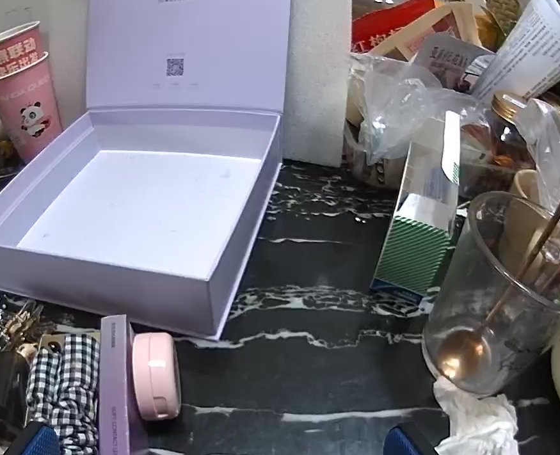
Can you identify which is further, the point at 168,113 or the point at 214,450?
the point at 168,113

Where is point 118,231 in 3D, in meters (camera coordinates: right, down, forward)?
(-0.141, 0.000, 0.327)

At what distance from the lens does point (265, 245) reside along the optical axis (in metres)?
0.323

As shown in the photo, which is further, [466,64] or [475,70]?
[475,70]

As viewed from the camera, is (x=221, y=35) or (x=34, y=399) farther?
(x=221, y=35)

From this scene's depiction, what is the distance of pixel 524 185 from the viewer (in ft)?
0.971

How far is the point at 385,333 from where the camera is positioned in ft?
0.862

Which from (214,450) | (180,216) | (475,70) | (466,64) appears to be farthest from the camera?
(475,70)

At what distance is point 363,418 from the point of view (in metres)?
0.214

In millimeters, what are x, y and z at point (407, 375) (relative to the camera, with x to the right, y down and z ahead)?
(87, 93, 238)

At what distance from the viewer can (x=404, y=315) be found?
27.6cm

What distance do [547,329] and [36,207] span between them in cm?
41.8

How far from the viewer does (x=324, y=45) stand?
345 millimetres

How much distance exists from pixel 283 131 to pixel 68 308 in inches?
10.28

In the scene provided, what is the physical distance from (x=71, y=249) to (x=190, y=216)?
110mm

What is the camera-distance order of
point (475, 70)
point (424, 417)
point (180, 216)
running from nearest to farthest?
point (424, 417) < point (180, 216) < point (475, 70)

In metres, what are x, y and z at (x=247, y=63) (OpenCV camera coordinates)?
(-0.027, -0.163, 0.365)

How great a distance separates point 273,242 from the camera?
1.069 feet

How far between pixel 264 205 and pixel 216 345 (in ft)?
0.478

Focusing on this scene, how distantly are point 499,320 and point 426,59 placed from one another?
24.2 centimetres

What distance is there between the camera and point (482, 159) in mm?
351

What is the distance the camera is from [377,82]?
0.305m

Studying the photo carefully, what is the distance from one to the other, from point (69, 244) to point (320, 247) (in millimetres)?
219
